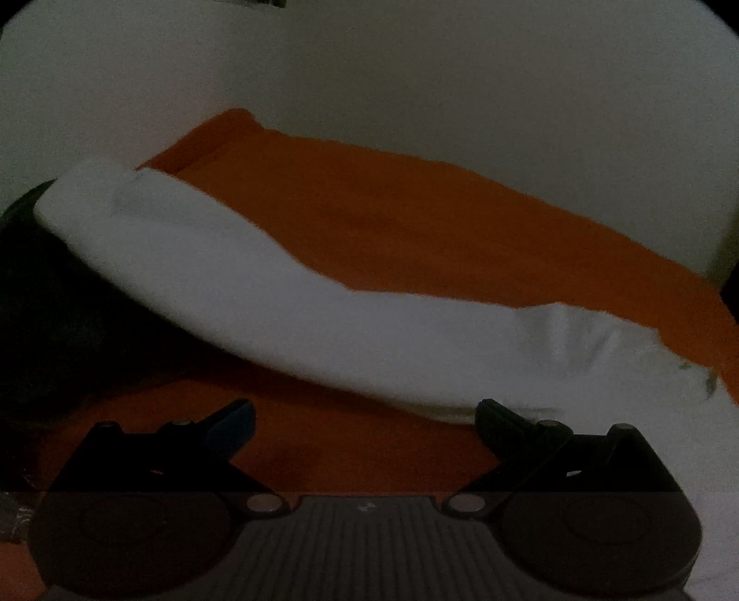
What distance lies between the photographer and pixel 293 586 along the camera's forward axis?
0.040 meters

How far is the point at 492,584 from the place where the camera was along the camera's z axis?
0.129 feet

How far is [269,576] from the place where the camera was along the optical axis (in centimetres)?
4.1

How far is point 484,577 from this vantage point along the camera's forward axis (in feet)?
0.135

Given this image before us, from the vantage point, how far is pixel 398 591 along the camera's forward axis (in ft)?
0.133

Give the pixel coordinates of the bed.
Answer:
[177,420]
